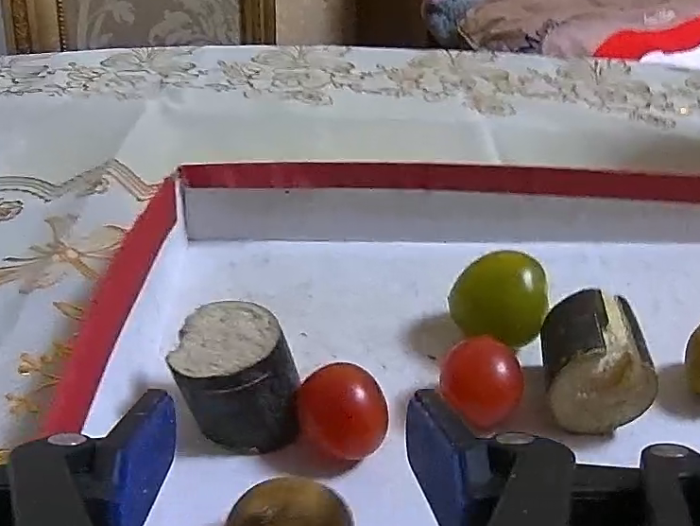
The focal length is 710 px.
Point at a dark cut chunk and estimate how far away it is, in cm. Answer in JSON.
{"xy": [238, 387], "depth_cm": 18.7}
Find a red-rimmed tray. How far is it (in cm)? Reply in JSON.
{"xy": [110, 306], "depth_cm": 21.7}
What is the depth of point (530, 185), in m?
0.29
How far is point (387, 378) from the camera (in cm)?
23.0
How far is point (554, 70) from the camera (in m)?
0.54
